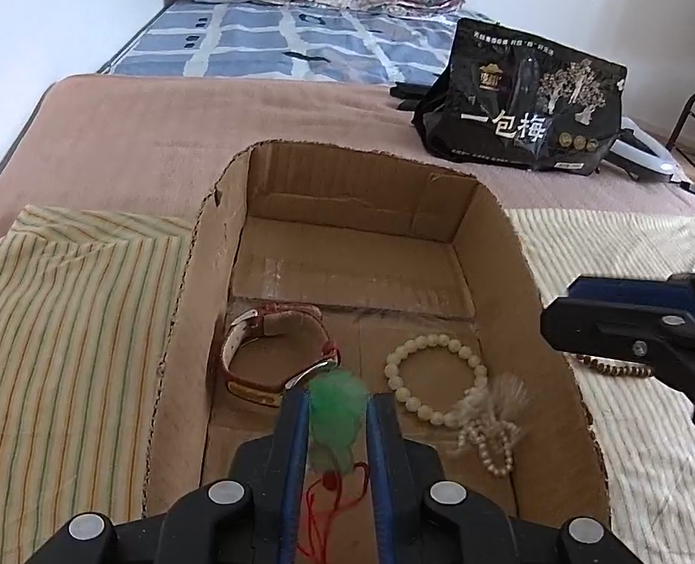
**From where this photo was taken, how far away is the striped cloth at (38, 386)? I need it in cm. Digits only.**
19.6

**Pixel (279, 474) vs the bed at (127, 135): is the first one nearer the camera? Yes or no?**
yes

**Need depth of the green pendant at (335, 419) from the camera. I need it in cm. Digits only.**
11.9

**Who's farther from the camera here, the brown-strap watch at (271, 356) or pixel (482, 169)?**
pixel (482, 169)

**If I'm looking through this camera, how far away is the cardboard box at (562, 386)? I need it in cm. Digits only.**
19.4

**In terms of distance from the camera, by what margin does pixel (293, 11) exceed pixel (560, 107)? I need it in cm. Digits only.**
46.4

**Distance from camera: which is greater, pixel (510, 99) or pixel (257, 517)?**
pixel (510, 99)

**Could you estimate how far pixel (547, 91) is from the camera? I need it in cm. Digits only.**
42.1

